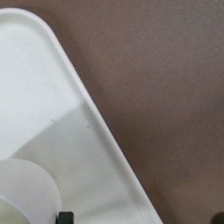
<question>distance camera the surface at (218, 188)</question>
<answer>20.7 cm</answer>
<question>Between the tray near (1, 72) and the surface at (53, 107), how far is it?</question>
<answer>4.3 cm</answer>
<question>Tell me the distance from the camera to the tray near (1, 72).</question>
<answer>20.4 cm</answer>
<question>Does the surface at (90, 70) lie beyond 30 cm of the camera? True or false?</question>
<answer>false</answer>
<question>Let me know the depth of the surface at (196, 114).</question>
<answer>20.4 cm</answer>
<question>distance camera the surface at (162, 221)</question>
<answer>20.9 cm</answer>
